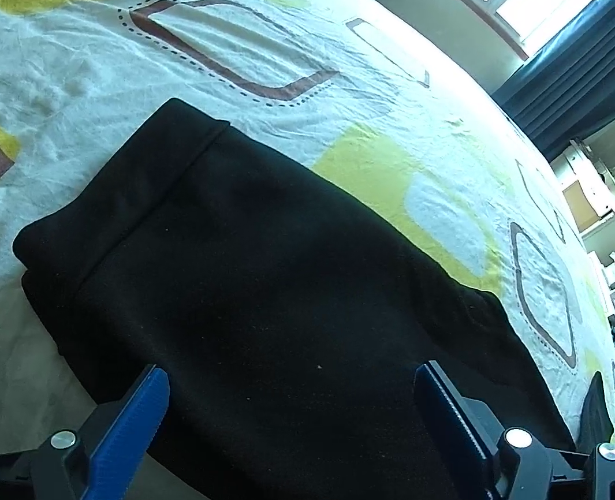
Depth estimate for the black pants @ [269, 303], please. Depth: 0.164 m.
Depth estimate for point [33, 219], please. Depth: 0.134 m.
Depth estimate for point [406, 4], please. Depth: 2.350 m.
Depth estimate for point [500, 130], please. Depth: 0.983 m.
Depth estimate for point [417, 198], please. Depth: 0.351 m.
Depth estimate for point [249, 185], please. Depth: 0.192 m.
